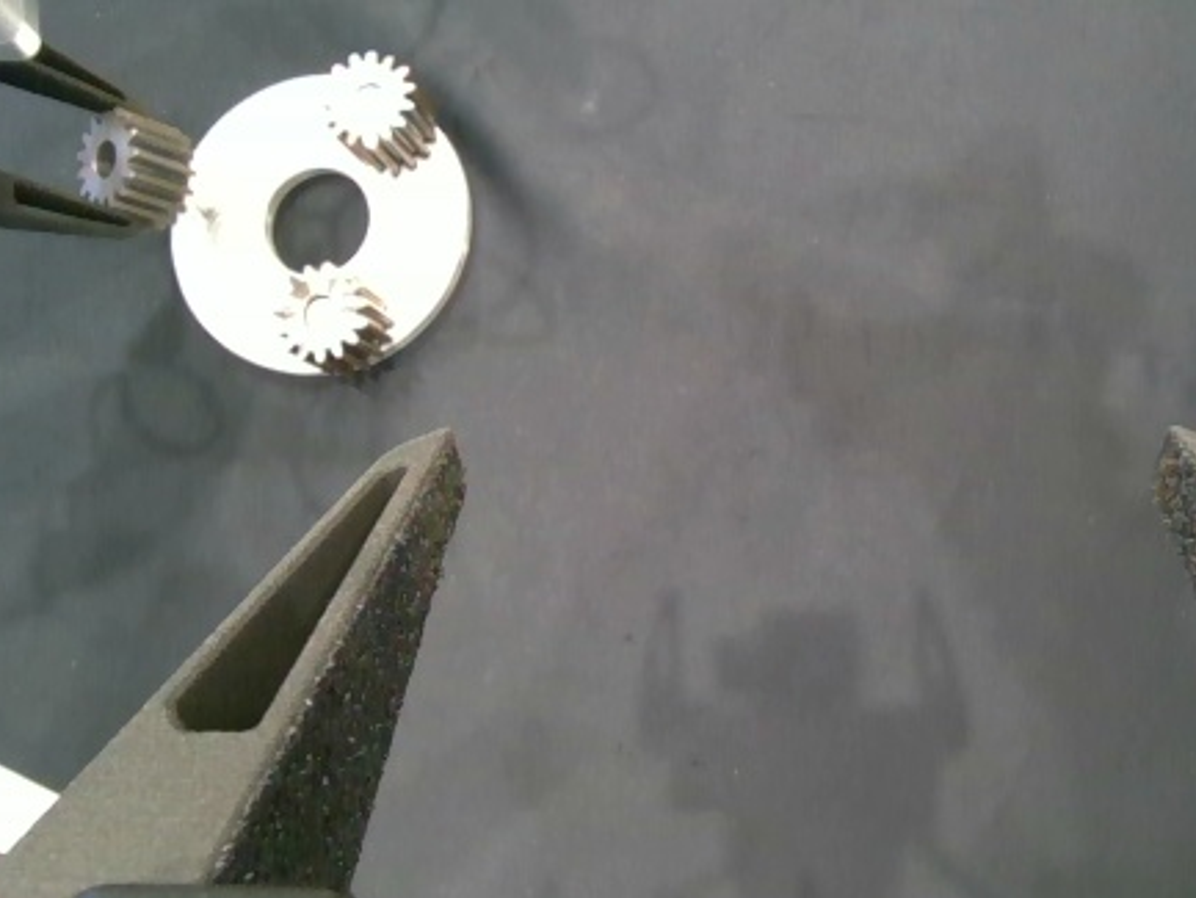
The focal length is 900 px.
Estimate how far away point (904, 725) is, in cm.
36.7
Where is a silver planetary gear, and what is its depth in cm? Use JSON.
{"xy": [335, 313], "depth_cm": 38.2}
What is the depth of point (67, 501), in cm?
40.6
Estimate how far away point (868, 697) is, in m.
0.369
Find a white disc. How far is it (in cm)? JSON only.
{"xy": [266, 147], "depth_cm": 40.1}
